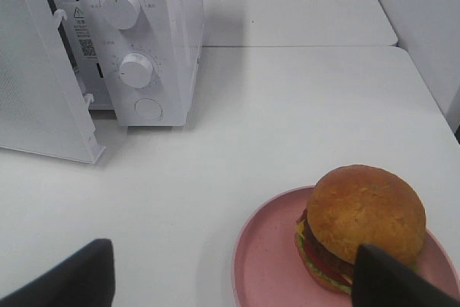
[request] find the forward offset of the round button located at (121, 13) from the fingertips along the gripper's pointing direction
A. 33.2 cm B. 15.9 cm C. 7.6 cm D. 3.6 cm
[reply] A.
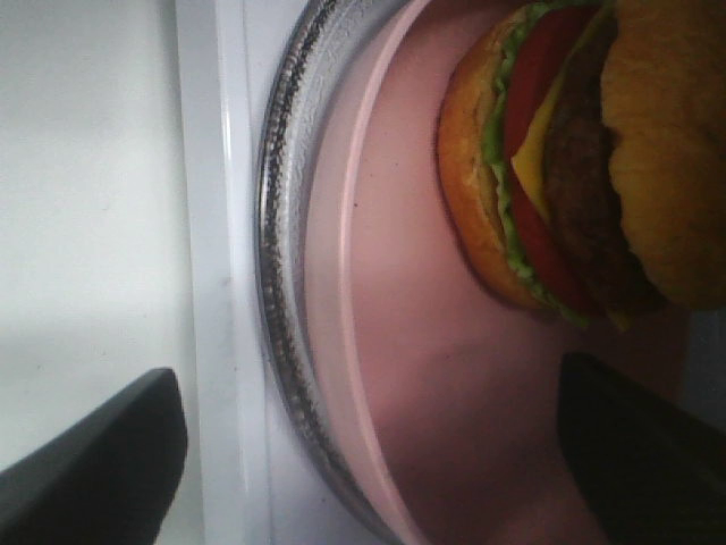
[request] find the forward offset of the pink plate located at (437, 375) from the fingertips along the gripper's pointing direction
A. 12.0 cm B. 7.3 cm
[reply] B.
